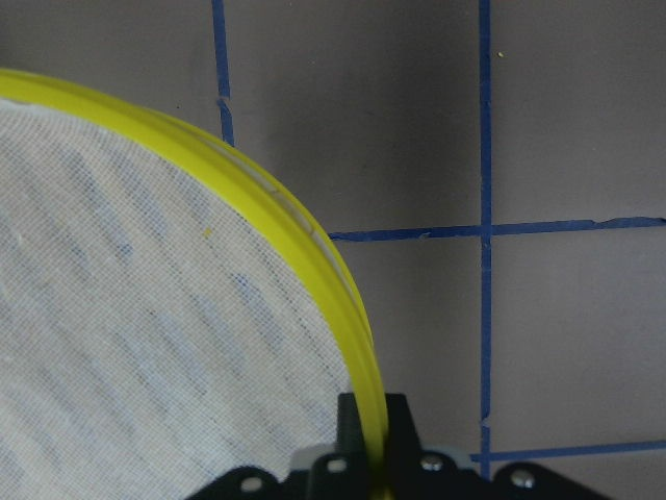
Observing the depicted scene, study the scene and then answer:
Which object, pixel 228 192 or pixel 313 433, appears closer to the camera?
pixel 228 192

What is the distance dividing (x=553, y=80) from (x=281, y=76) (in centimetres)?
24.8

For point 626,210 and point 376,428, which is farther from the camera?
point 626,210

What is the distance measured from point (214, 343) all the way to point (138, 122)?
75mm

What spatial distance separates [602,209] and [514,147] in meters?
0.106

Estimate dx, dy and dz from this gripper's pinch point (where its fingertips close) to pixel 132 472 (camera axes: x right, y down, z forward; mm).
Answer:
(-82, 18, 6)

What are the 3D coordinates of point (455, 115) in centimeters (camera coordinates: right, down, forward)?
(10.6, -12.1, 44.2)

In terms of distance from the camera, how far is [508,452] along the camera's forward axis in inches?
19.74

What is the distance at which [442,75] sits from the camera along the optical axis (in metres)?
0.436

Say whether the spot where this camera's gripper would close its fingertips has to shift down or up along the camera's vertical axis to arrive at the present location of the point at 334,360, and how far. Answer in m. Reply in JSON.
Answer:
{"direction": "up", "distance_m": 0.025}

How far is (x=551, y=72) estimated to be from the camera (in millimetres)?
438

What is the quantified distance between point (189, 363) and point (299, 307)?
0.141ft

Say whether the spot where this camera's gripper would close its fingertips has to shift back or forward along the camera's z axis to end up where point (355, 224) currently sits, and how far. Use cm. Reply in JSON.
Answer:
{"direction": "forward", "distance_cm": 29.6}

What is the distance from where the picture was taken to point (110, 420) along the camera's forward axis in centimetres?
16.3

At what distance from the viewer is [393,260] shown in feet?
1.520

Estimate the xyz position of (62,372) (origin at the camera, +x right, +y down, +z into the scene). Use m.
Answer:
(-0.093, 0.042, 0.161)

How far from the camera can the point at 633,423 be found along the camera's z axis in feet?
1.642

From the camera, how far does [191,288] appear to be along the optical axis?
15.2 centimetres

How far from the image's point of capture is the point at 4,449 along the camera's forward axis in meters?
0.165

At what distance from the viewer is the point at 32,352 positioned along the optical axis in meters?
0.160

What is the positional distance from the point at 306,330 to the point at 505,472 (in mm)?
67

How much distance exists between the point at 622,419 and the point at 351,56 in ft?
1.497

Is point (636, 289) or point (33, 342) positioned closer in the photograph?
point (33, 342)

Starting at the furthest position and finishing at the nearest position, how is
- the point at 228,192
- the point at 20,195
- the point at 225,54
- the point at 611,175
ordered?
the point at 611,175 > the point at 225,54 > the point at 20,195 > the point at 228,192

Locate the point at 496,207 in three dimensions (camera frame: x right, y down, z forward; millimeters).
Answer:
(150, -37, 458)

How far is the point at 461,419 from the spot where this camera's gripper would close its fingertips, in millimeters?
372

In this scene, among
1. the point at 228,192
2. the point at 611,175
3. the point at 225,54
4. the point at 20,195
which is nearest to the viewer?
the point at 228,192
